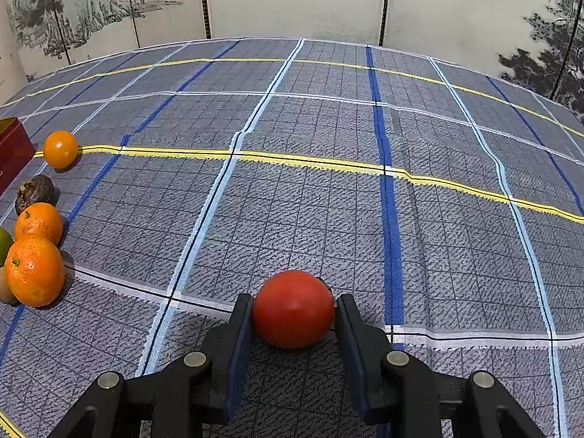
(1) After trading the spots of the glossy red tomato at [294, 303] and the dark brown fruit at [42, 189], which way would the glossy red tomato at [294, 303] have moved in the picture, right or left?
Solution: left
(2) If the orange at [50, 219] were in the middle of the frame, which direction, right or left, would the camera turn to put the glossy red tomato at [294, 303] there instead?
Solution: right
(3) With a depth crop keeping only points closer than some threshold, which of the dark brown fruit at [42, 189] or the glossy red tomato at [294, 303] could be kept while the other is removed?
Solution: the glossy red tomato
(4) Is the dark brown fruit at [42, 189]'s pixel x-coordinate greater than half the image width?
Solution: no
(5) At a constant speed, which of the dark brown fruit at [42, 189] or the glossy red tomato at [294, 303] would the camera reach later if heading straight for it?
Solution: the dark brown fruit
